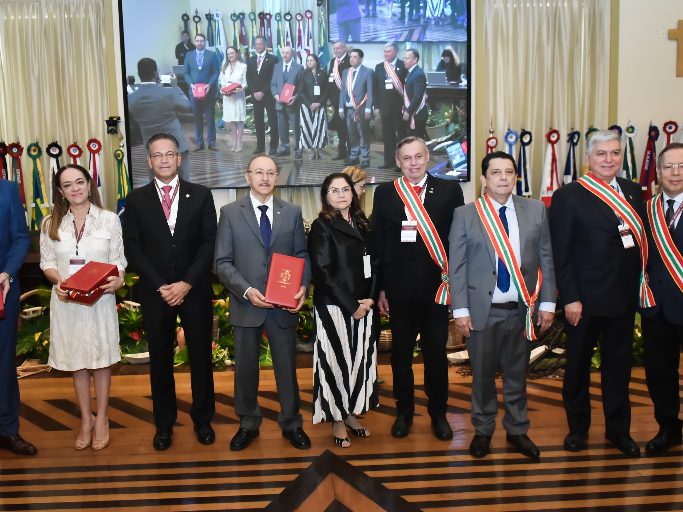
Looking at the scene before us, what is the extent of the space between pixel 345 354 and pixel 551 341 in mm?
2112

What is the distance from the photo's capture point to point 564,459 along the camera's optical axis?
9.14 ft

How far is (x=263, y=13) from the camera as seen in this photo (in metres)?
7.05

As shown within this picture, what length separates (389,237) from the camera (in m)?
3.01

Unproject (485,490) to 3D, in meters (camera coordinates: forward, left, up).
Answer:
(2.50, -0.63, -1.03)

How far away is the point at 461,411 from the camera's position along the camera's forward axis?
11.3ft

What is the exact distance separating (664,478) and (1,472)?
3150mm

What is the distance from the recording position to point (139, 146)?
719 cm

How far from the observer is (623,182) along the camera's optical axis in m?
2.81

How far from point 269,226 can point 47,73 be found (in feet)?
19.2

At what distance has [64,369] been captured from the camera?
9.27ft

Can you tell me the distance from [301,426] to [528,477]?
1.17 m

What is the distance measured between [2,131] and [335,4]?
456 centimetres

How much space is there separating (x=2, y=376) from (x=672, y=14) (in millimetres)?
8353

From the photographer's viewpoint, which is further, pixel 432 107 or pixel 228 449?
pixel 432 107

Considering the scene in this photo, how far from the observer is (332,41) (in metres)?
7.12

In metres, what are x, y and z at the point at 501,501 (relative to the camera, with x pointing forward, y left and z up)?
(2.41, -0.68, -1.04)

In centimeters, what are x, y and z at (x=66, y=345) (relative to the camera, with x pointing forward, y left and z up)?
(291, 143, -46)

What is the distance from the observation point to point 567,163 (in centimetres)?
755

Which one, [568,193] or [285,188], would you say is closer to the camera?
[568,193]
